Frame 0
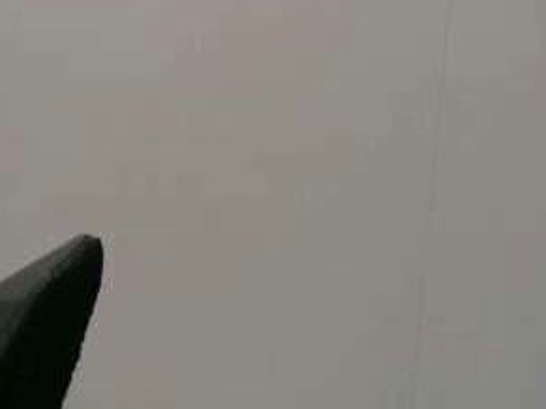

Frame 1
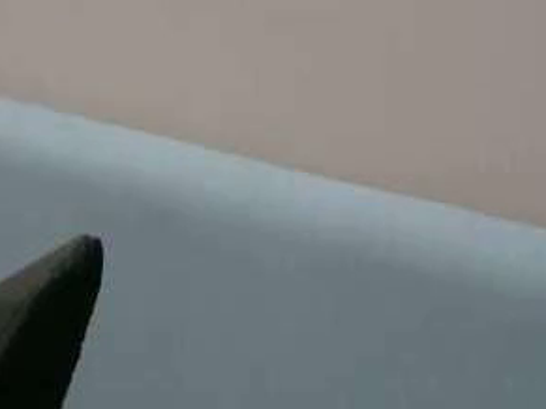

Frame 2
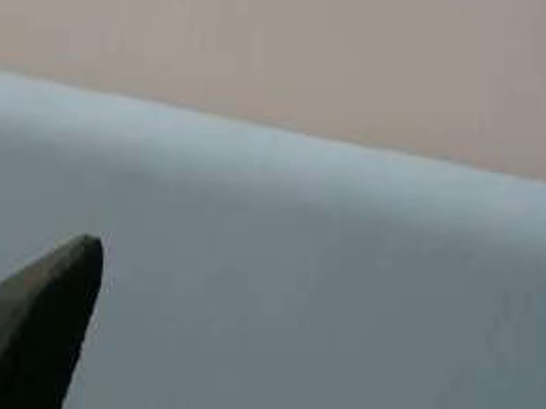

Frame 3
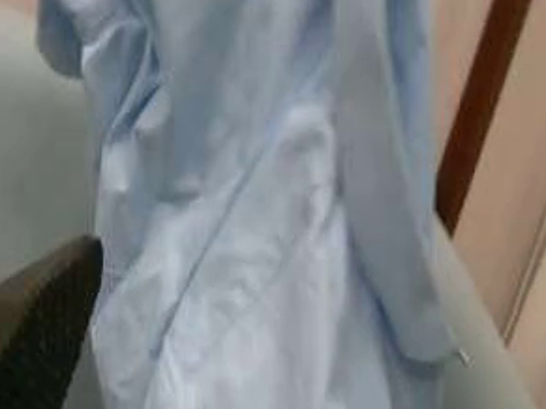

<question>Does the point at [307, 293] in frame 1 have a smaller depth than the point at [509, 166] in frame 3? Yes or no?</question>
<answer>Yes</answer>
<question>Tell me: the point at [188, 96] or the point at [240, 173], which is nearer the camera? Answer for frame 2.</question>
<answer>point at [240, 173]</answer>
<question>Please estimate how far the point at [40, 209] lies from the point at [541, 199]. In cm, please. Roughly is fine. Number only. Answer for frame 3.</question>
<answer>90</answer>
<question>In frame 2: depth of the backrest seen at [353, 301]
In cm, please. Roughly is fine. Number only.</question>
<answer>60</answer>
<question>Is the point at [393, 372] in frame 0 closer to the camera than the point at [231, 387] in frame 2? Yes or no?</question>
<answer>No</answer>
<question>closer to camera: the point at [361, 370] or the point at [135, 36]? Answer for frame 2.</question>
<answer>point at [361, 370]</answer>
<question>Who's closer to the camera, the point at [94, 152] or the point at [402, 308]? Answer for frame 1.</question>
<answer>point at [402, 308]</answer>
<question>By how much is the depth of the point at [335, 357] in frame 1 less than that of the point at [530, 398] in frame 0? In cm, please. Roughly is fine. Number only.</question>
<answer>10</answer>
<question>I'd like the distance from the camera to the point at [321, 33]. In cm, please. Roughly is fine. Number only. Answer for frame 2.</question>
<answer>71</answer>
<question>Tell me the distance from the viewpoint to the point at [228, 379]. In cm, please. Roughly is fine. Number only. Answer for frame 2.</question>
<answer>66</answer>
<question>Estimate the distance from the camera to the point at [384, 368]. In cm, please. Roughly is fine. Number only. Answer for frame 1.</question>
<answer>64</answer>
